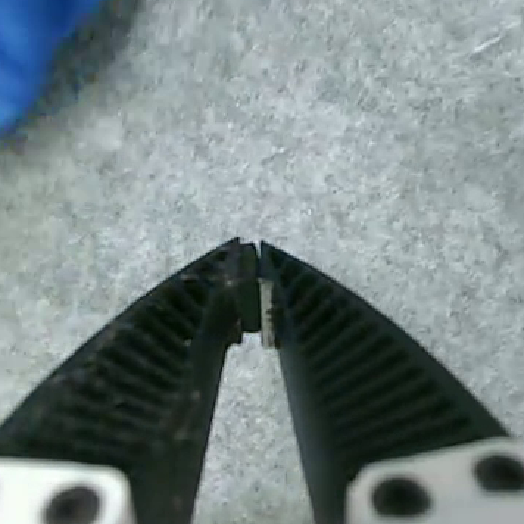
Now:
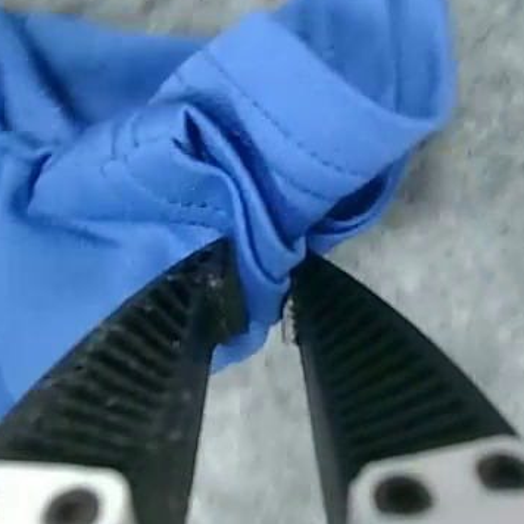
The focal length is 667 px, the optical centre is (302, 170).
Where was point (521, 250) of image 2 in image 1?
out of view
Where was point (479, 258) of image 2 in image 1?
out of view
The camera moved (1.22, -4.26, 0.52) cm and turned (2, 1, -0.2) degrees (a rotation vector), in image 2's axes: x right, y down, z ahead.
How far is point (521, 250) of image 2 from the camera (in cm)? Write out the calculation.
In image 1: out of view, so can't triangulate
Depth by eye ≈ 16.9 cm
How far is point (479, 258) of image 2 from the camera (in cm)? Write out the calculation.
In image 1: out of view, so can't triangulate
Depth by eye ≈ 17.0 cm
